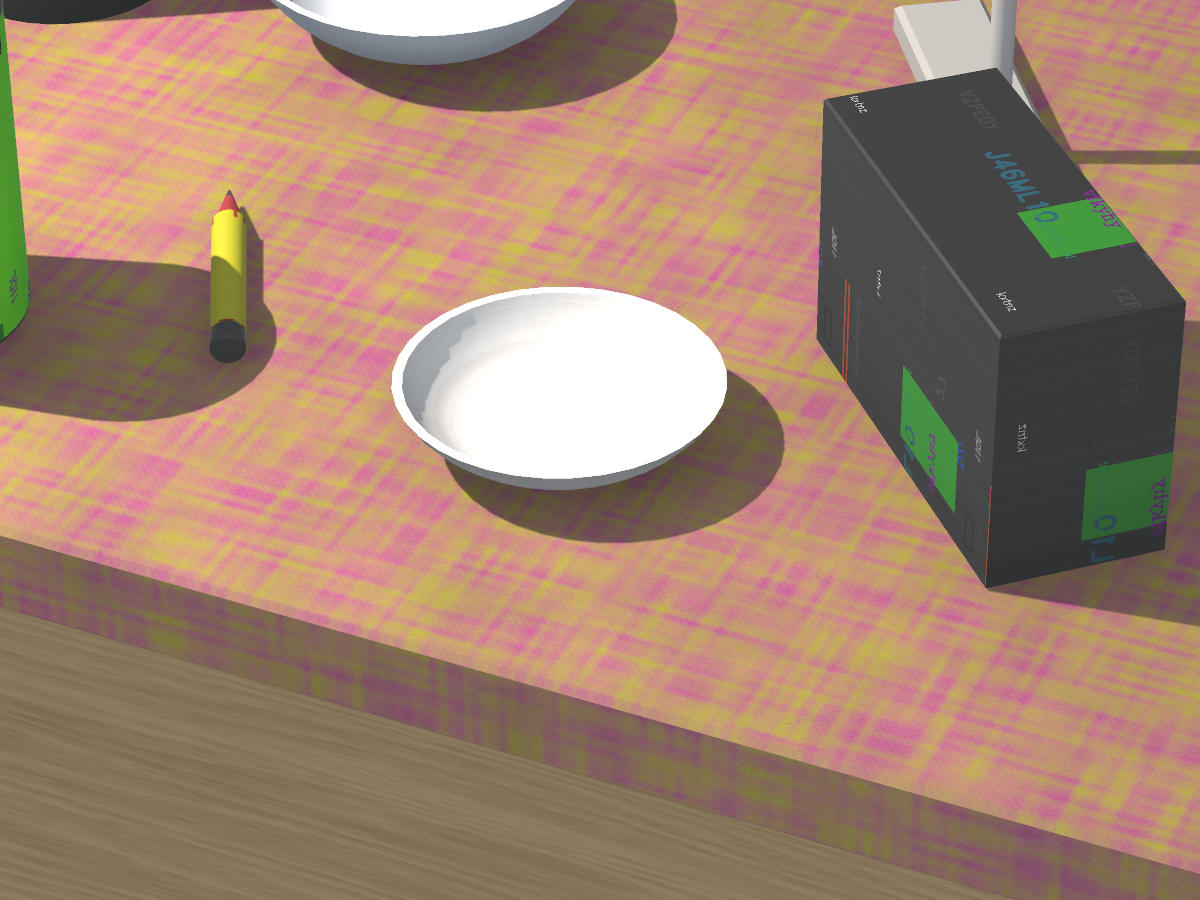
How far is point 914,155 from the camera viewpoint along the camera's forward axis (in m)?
1.258

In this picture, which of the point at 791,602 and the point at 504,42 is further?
the point at 504,42

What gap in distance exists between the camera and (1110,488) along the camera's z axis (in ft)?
4.027

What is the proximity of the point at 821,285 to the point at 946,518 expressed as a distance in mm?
99

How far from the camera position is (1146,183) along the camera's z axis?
55.23 inches

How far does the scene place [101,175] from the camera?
4.624ft

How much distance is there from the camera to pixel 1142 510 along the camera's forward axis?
123.6cm

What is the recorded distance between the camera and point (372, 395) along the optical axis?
131.1cm

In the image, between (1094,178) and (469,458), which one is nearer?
(469,458)

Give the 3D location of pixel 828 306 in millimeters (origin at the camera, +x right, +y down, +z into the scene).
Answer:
(67, -42, 1315)

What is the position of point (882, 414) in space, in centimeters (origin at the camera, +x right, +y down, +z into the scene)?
(8.1, -1.0, 128.8)

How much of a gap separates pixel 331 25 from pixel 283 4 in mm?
21

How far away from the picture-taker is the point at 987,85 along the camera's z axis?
50.72 inches

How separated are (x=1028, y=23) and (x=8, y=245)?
0.367 meters

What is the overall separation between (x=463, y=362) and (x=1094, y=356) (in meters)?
0.204

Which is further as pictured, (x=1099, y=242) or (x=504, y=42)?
(x=504, y=42)

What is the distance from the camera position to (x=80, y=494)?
50.06 inches
